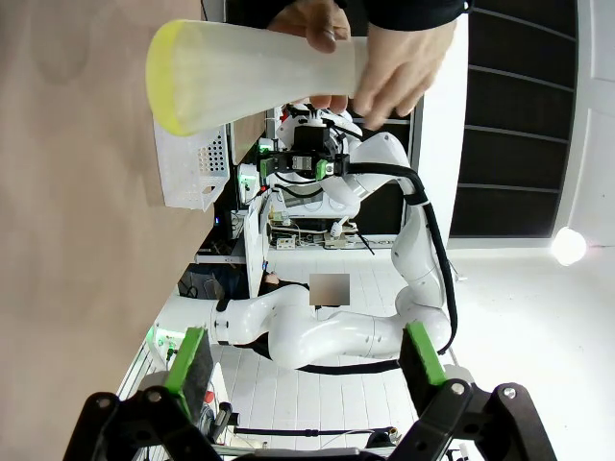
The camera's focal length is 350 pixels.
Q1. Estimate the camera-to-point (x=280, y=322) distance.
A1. I'd say 2.6 feet.

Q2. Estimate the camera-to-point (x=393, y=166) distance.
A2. I'd say 2.1 feet.

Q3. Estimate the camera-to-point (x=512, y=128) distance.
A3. I'd say 13.7 feet.

